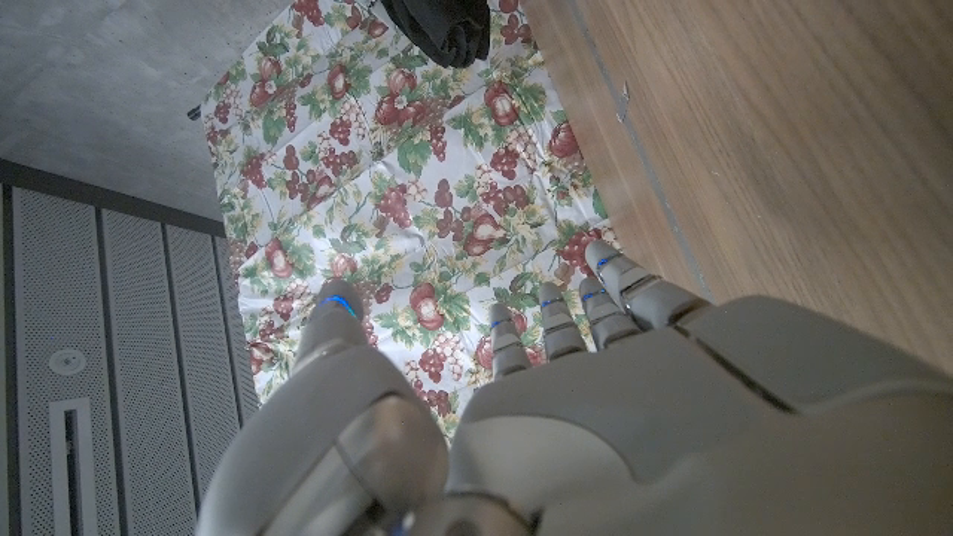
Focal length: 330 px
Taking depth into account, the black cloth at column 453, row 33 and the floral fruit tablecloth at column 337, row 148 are 556 millimetres apart.
